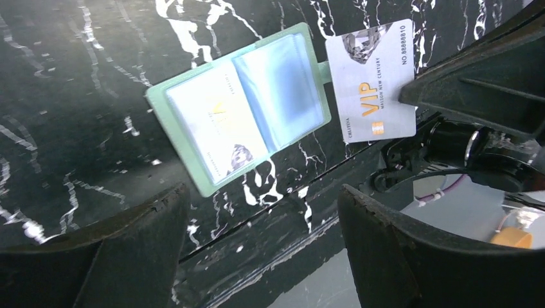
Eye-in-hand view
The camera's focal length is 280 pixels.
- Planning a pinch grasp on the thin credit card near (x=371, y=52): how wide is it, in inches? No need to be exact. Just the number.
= 2
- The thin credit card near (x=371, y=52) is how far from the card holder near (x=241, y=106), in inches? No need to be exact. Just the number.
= 5
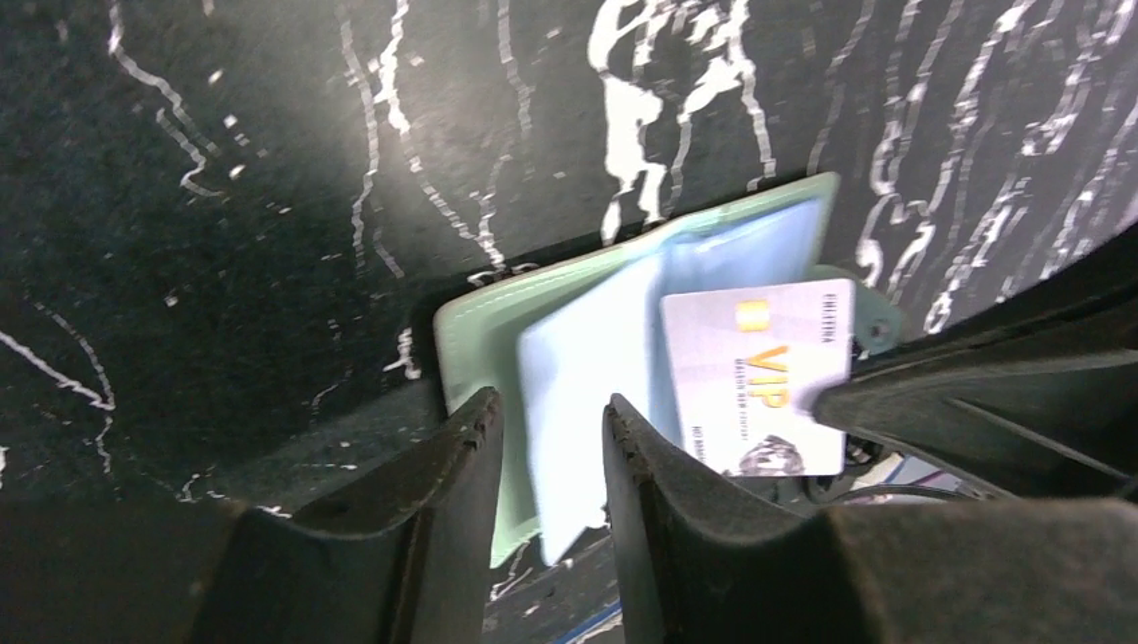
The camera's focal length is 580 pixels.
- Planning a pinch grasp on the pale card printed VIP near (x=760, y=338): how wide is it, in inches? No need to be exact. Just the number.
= 2
